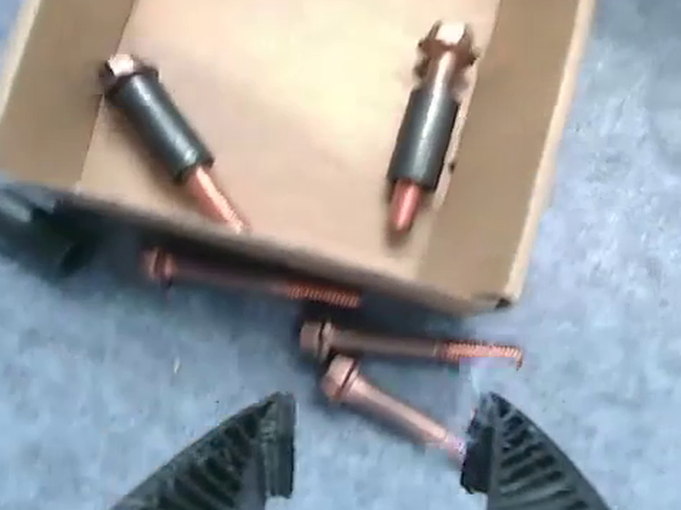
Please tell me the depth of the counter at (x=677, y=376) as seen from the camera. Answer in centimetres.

21.7 centimetres.

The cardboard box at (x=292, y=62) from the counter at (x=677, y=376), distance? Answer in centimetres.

17.3 centimetres.

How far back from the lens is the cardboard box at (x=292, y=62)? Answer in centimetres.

23.5 centimetres.

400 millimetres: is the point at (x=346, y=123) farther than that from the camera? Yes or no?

No.

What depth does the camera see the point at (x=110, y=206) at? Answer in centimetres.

18.5 centimetres.

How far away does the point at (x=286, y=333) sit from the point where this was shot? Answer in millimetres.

221 millimetres.

